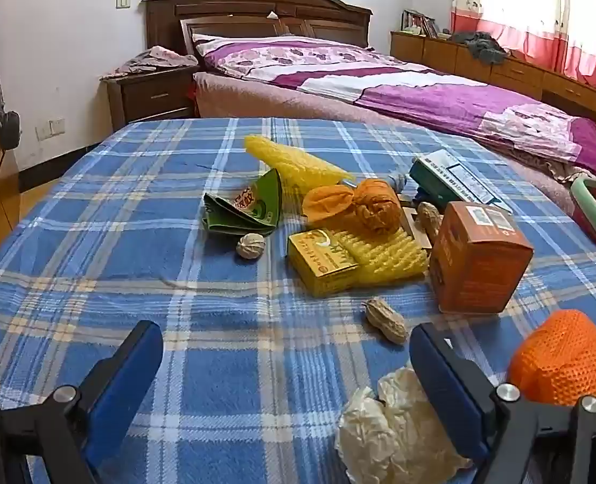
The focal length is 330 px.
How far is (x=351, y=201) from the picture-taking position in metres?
0.211

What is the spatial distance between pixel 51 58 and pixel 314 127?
68.82 inches

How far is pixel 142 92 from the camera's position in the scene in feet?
4.602

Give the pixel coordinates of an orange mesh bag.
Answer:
[572, 378]

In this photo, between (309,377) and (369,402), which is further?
(309,377)

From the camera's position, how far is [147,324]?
103 mm

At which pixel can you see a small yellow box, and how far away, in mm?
(322, 261), 183 mm

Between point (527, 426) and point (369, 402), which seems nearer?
point (527, 426)

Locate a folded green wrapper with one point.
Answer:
(246,209)

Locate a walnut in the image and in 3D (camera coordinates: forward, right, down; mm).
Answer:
(250, 246), at (203, -29, 3)

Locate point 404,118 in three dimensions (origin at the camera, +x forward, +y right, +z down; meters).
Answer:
(0.912, 0.324, -0.371)

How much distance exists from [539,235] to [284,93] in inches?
44.67

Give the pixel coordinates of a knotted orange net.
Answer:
[357, 203]

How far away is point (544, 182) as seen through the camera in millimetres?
630

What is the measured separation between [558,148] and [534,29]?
9.399 ft

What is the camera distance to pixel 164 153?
34.8cm

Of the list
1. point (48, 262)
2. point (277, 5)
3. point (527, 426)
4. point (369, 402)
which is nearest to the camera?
point (527, 426)

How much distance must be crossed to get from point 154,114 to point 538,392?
1783 millimetres

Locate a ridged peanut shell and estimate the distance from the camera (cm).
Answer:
(386, 320), 15.9 cm

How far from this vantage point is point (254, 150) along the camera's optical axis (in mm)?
258

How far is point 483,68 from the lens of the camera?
2445 mm

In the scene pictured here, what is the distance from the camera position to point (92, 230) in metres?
0.220

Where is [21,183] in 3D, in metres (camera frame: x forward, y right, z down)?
(1.383, -1.579, -0.325)
